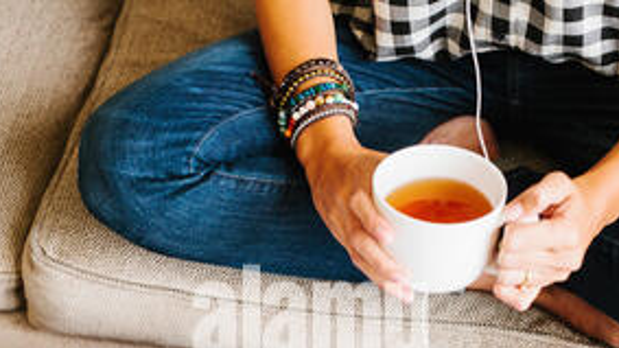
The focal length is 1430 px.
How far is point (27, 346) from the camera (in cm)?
128.1
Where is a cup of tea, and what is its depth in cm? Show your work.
Location: (440, 213)
Edges: (423, 145), (462, 290)
Size in the image = sqrt((462 - 423)**2 + (290 - 145)**2) = 150 px
Physical size ~ 10.0 cm
Distance from the camera = focal length * physical size / size in the image = 1430 * 10.0 / 150 = 95.3 cm
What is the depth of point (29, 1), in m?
1.368
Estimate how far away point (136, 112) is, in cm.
117.1
